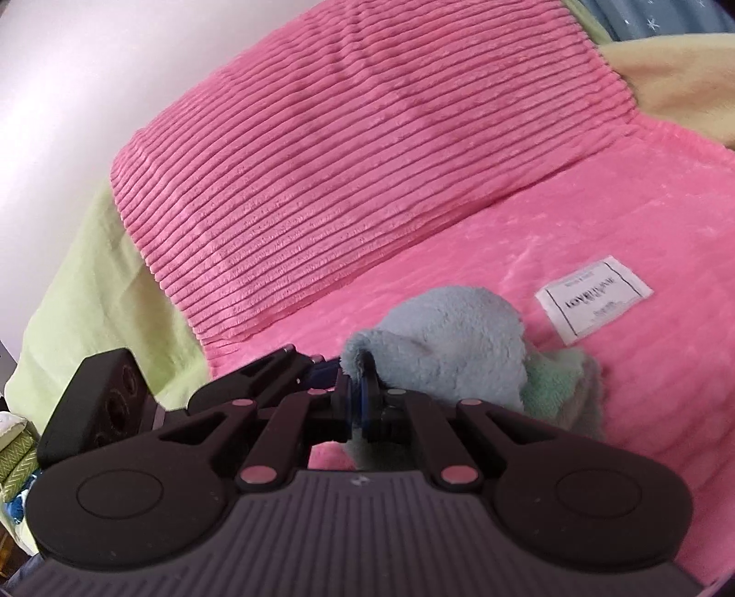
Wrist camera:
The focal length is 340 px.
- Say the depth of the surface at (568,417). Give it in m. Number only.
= 0.13
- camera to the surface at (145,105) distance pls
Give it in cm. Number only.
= 56
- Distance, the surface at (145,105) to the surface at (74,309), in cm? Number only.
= 49
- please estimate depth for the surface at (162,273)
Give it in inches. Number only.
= 21
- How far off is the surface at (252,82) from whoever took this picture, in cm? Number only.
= 43
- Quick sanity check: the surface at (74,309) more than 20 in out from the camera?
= yep
